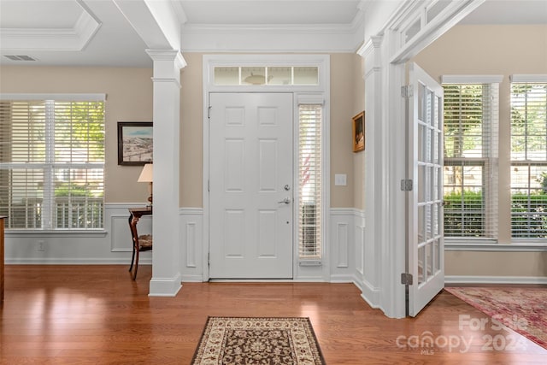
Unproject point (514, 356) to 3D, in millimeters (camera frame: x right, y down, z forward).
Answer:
(1514, 1098, 2338)

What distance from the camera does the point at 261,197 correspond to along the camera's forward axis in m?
4.09

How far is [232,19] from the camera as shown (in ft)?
12.8

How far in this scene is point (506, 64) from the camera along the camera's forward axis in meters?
3.98

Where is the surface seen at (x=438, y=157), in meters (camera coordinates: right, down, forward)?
(1.58, -0.24, 3.55)

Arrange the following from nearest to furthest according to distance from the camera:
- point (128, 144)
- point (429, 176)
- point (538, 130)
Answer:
point (429, 176)
point (538, 130)
point (128, 144)

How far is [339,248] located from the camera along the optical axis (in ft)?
13.5

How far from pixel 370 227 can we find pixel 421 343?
1.10 m

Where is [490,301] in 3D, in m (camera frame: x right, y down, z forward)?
(1.98, 1.09, 3.40)

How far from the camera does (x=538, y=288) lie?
3836 millimetres

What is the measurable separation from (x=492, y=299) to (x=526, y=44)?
8.88ft

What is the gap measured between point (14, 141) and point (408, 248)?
4962mm

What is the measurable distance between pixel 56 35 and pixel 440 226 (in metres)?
4.63

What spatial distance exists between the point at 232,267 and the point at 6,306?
2.08m

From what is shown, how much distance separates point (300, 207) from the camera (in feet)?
13.5

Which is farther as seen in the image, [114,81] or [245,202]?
[114,81]

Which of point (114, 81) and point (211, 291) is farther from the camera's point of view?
point (114, 81)

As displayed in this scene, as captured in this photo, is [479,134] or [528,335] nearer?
[528,335]

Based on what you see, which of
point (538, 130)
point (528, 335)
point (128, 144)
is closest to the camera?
point (528, 335)

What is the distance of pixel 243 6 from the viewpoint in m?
3.62

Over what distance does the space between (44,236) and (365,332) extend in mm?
4299

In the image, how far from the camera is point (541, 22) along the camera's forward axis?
391 centimetres

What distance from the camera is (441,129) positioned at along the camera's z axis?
11.7 ft
